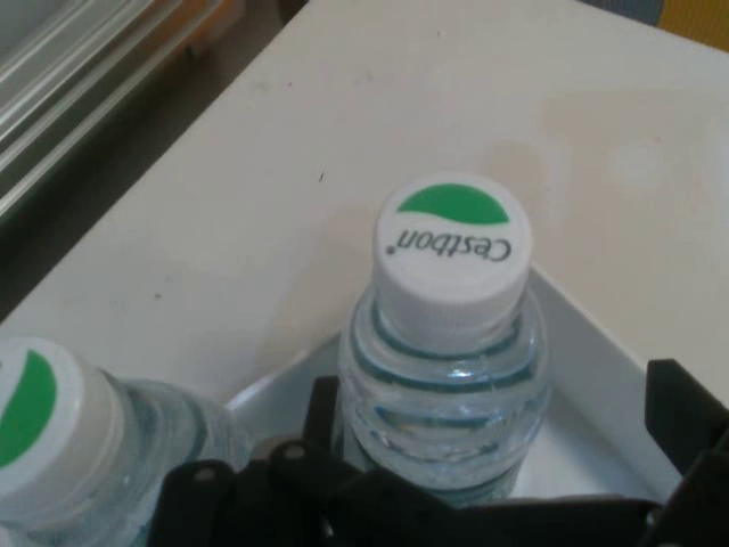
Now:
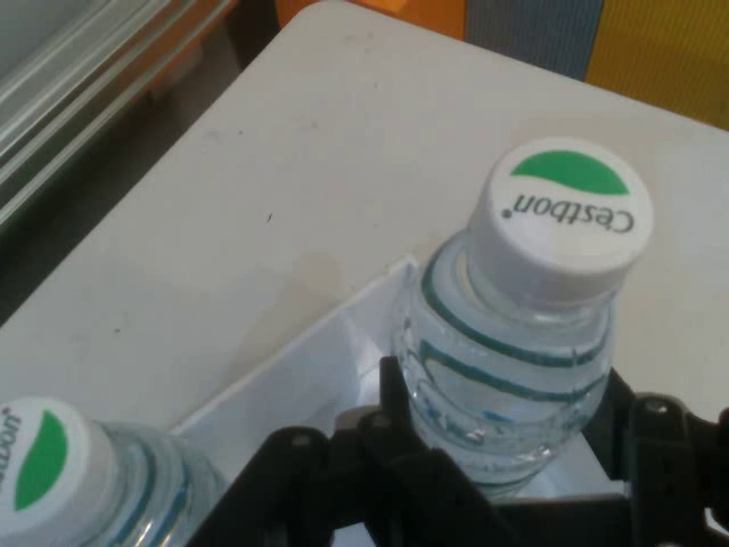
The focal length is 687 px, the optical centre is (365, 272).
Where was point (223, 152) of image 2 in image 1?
[271, 105]
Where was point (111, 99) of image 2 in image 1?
[149, 54]
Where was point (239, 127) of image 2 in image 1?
[288, 77]
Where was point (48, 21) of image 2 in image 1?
out of view
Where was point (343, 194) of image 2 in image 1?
[403, 149]
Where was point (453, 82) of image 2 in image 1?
[524, 23]
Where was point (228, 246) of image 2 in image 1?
[278, 208]
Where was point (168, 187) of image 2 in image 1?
[212, 144]
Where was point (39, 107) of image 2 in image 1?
[74, 62]
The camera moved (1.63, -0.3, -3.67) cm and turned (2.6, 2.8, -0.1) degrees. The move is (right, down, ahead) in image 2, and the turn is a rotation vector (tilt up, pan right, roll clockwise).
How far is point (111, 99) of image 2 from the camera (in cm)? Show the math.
In image 1: (149, 54)
Lens distortion: small
Without the rotation = (149, 54) rotated by (-2.6, -2.8, 0.1) degrees = (115, 84)
Parallax in y = 84 - 99 = -15 px
Pixels from centre = 84 - 272 = -188 px
Depth = (focal length * move down - pixels from centre * move ahead) / parallax = (687 * (-0.3) - (-188) * (-3.67)) / (-15) = (-206.1 - 689.96) / (-15) = -896.06 / (-15) = 59.7 cm
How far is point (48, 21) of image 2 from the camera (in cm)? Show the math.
In image 1: out of view, so can't triangulate
Depth: about 59.8 cm
